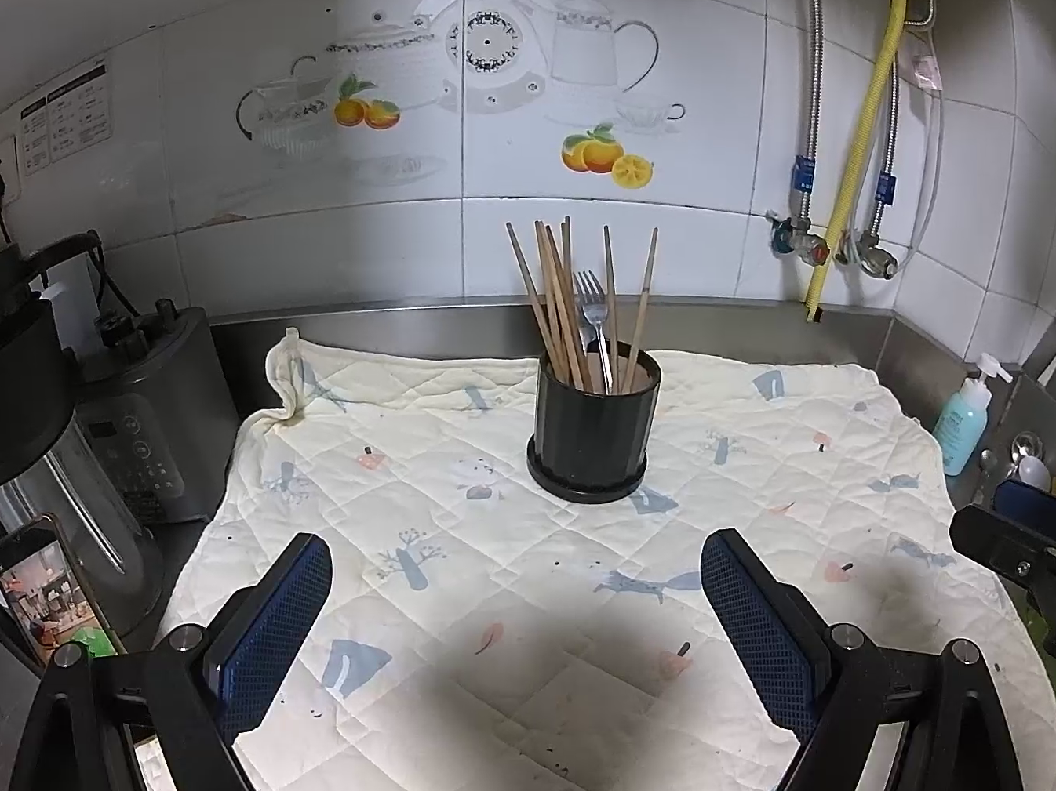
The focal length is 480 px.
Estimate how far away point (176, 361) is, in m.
0.330
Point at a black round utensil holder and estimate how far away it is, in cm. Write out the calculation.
Location: (588, 446)
Endpoints: (536, 416), (649, 433)
Span in the image = √((649 - 536)² + (433 - 416)²) = 114 px
Actual span ≈ 9.6 cm
Distance = focal length × actual span / span in the image = 480 × 9.6 / 114 = 40.4 cm
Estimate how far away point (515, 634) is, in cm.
30.4
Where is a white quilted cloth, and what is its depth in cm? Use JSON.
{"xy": [493, 694], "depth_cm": 26.5}
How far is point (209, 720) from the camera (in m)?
0.048
